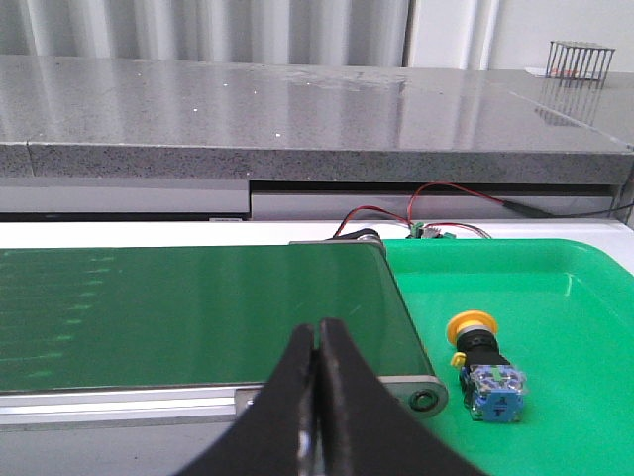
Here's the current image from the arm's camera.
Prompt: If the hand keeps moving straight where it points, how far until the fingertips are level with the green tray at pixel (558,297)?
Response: Around 30.6 centimetres forward.

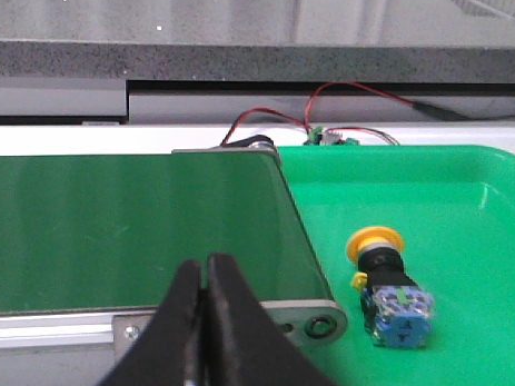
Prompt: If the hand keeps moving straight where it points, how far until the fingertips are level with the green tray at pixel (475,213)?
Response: Around 31.0 centimetres forward.

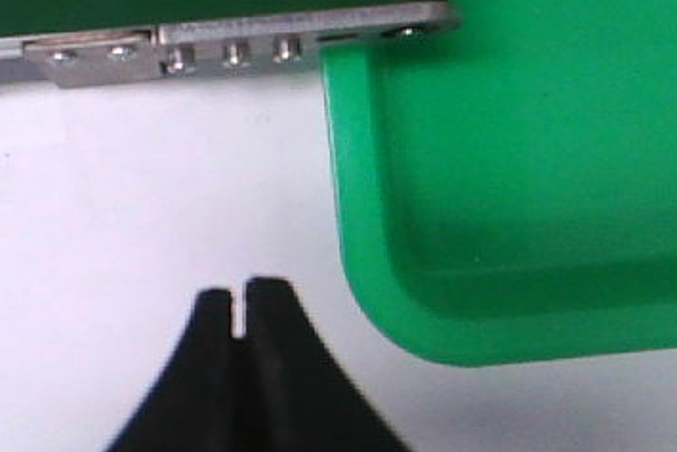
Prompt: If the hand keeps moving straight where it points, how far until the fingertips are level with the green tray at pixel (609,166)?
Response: Around 18.2 centimetres forward.

